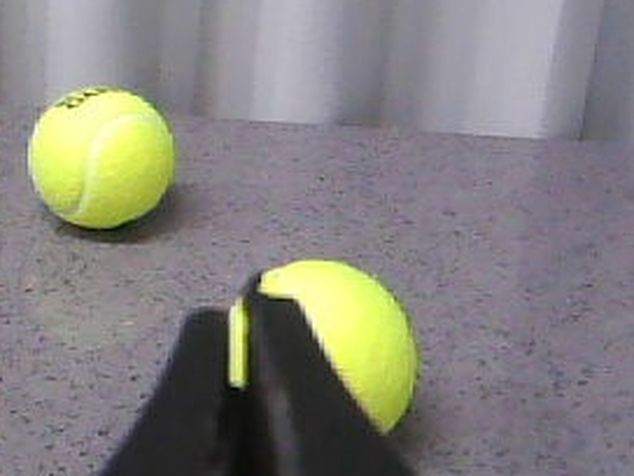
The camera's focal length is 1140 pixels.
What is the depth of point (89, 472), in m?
0.384
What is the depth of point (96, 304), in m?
0.483
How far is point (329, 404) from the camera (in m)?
0.091
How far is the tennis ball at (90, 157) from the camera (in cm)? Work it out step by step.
Actual size ~ 6.7 cm
Edge pixels: (29, 157), (173, 157)
Apparent size = 173 - 29 = 144 px
Depth = focal length * actual size / apparent size = 1140 * 6.7 / 144 = 53.0 cm
